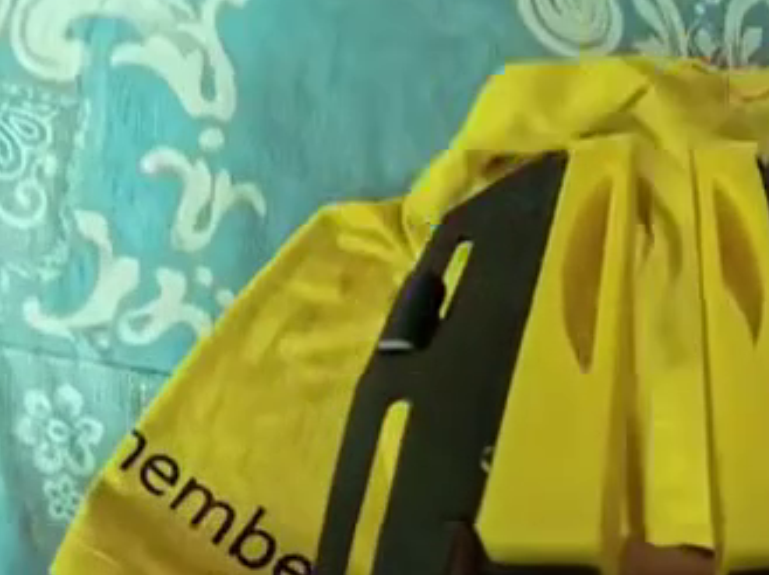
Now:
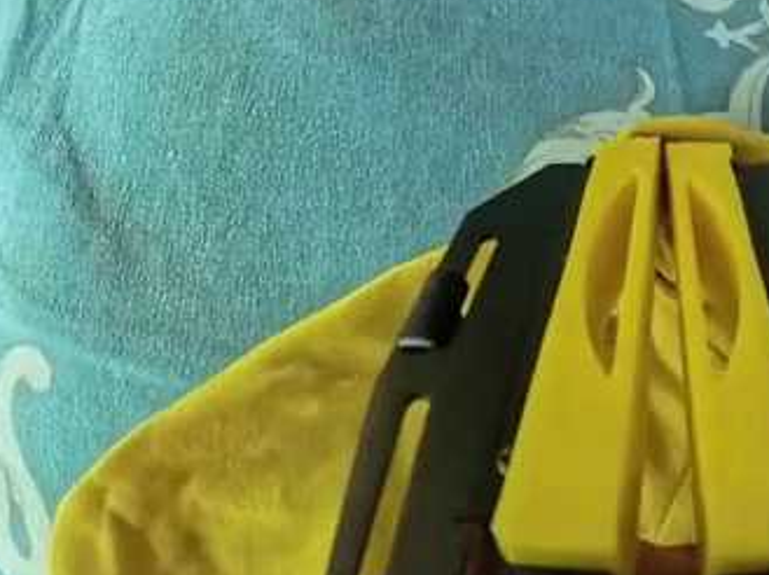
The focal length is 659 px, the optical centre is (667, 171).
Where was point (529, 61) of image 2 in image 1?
out of view
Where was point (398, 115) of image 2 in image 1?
out of view
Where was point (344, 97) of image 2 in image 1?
out of view
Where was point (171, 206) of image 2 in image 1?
out of view
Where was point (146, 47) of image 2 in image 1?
out of view
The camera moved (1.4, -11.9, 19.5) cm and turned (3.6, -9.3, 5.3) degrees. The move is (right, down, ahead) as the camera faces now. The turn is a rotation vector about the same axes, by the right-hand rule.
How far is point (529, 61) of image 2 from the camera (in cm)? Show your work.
Same point in image 1: out of view, so can't triangulate
Depth ~ 24.4 cm
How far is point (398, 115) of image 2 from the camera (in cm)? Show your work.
Same point in image 1: out of view, so can't triangulate
Depth ~ 21.8 cm
